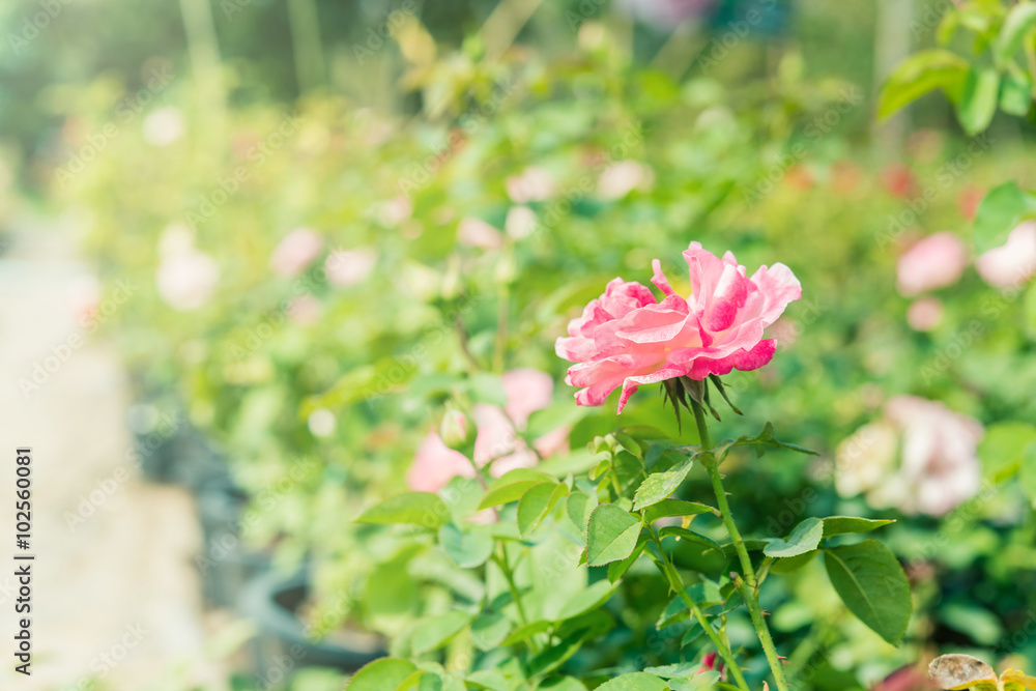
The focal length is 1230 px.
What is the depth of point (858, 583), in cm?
48.0
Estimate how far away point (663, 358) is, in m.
0.444
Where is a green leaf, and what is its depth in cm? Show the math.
Position in the image: (871, 586)
Opposite edges: (843, 547), (904, 633)
Apparent span = √((904 - 843)² + (633 - 547)²) = 105 px
Actual span ≈ 4.1 cm
Depth = focal length × actual span / apparent span = 1230 × 4.1 / 105 = 48.0 cm
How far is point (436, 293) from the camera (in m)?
0.667
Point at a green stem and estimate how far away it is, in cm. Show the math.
Position in the image: (513, 589)
Opposite edges: (500, 543), (536, 652)
Apparent span = √((536 - 500)² + (652 - 543)²) = 115 px
Actual span ≈ 5.1 cm
Depth = focal length × actual span / apparent span = 1230 × 5.1 / 115 = 54.5 cm
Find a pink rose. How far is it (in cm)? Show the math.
Position in the image: (675, 327)
Opposite edges: (562, 356), (800, 286)
Apparent span = √((800 - 562)² + (356 - 286)²) = 248 px
Actual span ≈ 9.0 cm
Depth = focal length × actual span / apparent span = 1230 × 9.0 / 248 = 44.6 cm
